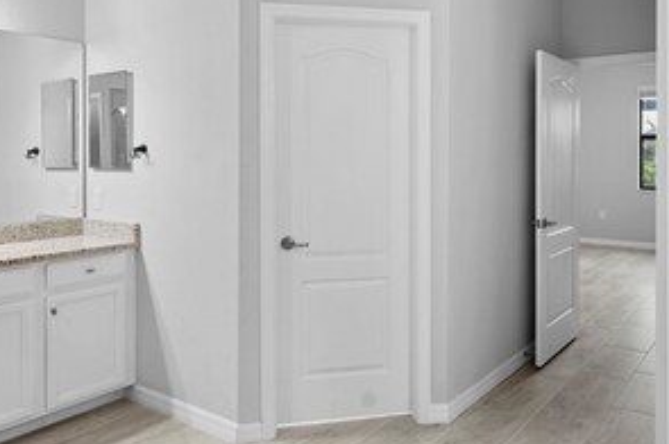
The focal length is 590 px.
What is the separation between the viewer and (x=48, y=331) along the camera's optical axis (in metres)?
3.20

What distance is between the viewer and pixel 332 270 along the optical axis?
3069mm

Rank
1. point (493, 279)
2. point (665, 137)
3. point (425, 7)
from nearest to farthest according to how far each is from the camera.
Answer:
point (665, 137) < point (425, 7) < point (493, 279)

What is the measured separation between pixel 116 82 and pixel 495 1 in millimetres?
2201

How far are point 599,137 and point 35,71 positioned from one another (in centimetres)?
736

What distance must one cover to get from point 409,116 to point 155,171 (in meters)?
1.39

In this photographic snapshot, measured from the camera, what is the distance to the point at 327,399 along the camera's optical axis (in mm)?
3147

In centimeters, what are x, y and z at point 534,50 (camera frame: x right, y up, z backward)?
(135, 116, -369)

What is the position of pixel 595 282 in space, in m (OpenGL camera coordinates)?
(2.82, -0.62, -6.10)

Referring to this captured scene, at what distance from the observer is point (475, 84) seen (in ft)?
10.2

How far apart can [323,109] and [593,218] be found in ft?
22.2

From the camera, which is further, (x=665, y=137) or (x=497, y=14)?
(x=497, y=14)

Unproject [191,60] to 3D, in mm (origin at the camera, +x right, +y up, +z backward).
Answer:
(-695, 838, -3029)

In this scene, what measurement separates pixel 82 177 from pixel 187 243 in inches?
36.7

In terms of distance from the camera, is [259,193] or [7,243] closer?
[259,193]

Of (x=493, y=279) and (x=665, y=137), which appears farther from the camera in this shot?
(x=493, y=279)

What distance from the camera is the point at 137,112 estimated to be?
11.0 ft

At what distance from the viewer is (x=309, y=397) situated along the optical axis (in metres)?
3.13

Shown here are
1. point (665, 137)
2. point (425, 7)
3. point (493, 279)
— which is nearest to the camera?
point (665, 137)

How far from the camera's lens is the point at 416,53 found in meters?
2.89

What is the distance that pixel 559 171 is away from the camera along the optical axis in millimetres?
3795

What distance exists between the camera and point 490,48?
3212mm

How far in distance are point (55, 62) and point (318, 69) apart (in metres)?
1.65
